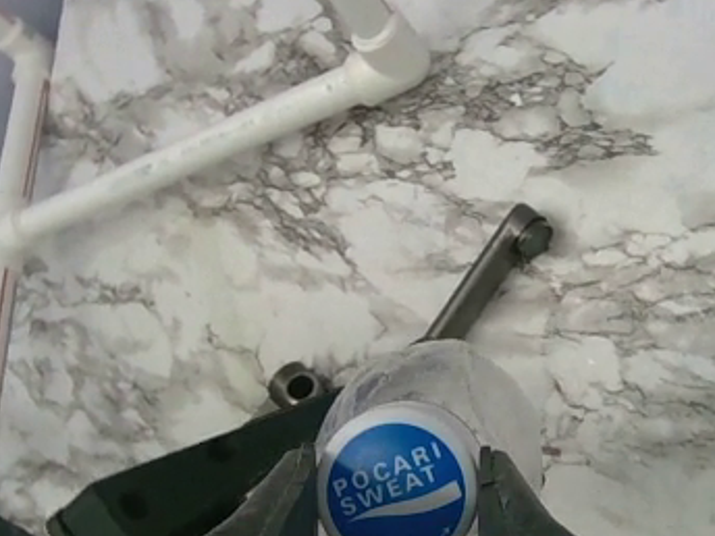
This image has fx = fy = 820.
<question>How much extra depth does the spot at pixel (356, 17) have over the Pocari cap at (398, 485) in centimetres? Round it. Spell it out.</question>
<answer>Thirty-four centimetres</answer>
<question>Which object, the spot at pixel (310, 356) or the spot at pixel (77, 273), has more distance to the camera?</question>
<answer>The spot at pixel (77, 273)</answer>
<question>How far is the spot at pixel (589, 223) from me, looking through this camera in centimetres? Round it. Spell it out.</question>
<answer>Forty-four centimetres</answer>
